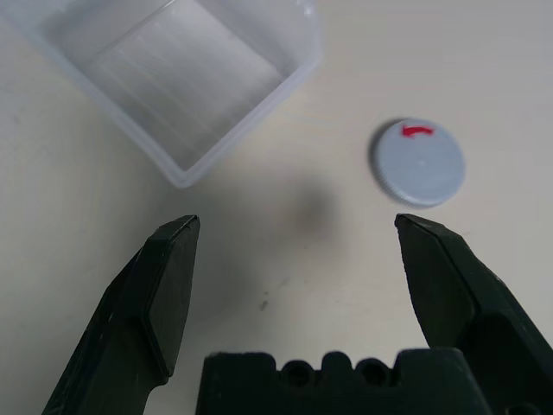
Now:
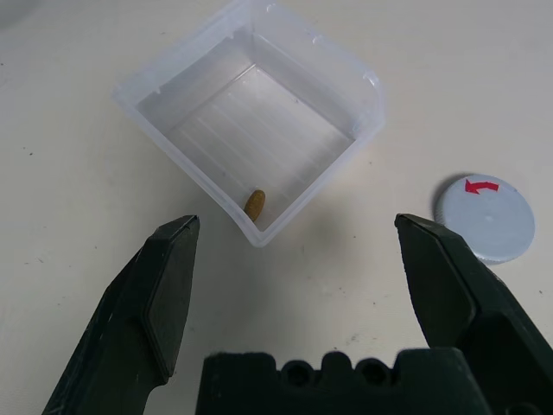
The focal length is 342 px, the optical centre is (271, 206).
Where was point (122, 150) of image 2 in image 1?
[30, 82]
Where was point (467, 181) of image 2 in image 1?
[404, 126]
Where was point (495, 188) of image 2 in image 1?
[430, 132]
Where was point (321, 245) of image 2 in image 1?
[251, 188]
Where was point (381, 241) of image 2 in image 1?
[314, 184]
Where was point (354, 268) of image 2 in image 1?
[284, 211]
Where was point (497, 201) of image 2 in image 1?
[431, 145]
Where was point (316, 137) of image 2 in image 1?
[251, 75]
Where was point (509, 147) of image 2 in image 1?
[447, 92]
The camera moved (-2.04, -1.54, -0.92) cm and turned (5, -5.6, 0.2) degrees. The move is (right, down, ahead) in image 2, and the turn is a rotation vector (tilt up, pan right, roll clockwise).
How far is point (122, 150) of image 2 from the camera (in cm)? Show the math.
In image 1: (30, 82)
Lens distortion: small
Without the rotation = (30, 82) rotated by (-5, 5.6, -0.2) degrees = (82, 122)
Parallax in x = 82 - 122 = -40 px
Pixels from centre = 82 - 271 = -189 px
Depth = (focal length · move right - pixels from centre · move ahead) / parallax = (342 · (-2.04) - (-189) · (-0.92)) / (-40) = (-697.68 - 173.88) / (-40) = -871.56 / (-40) = 21.8 cm
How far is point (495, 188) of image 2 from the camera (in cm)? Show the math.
In image 1: (430, 132)
Lens distortion: small
Without the rotation = (430, 132) rotated by (-5, 5.6, -0.2) degrees = (470, 159)
Parallax in y = 159 - 188 = -29 px
Pixels from centre = 159 - 206 = -47 px
Depth = (focal length · move down - pixels from centre · move ahead) / parallax = (342 · (-1.54) - (-47) · (-0.92)) / (-29) = (-526.68 - 43.24) / (-29) = -569.92 / (-29) = 19.7 cm
